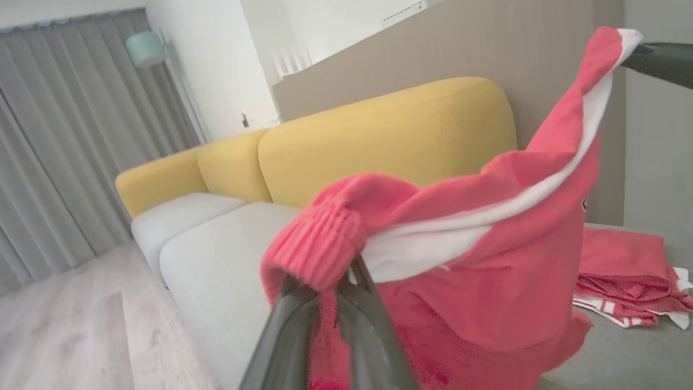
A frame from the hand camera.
**Question:** From the camera, how far is the spot at (93, 111)? Roughly is fine. Reply in plain English.
**Answer:** That's 2.7 meters.

**Question:** How distant is the spot at (94, 167) from the spot at (209, 256)? Roughly is fine. Reply in plain English.
**Answer:** Approximately 2.6 meters.

**Question:** How far does the camera sit from the spot at (209, 256)? Roughly is fine. Reply in plain English.
**Answer:** Roughly 1.0 meters.

**Question:** What is the depth value of the spot at (94, 167)? Roughly is fine. Reply in plain English.
**Answer:** 2.7 meters or so.

**Question:** Tell me the distance from the viewpoint to the spot at (387, 37). Roughly is fine. Reply in plain English.
**Answer:** Close to 1.1 meters.

**Question:** If you measured straight from the spot at (387, 37) to the spot at (346, 26) with a ruler, what would you get? Roughly is fine. Reply in plain English.
**Answer:** Looks like 0.6 meters.

